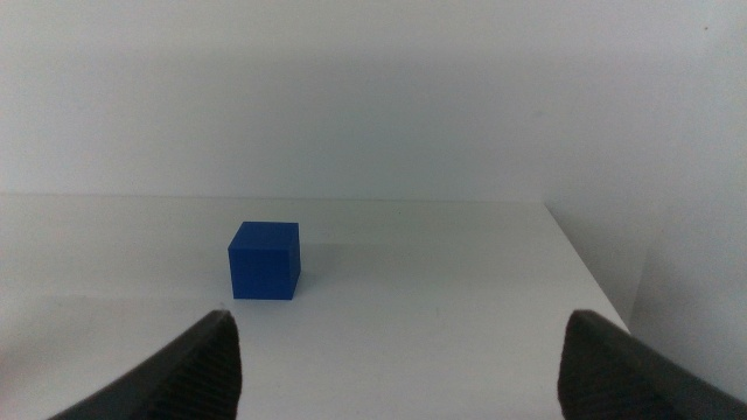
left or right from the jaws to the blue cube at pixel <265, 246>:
left
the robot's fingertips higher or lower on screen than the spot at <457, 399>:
higher
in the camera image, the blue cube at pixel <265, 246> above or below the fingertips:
above
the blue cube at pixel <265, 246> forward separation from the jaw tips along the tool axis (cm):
29.8
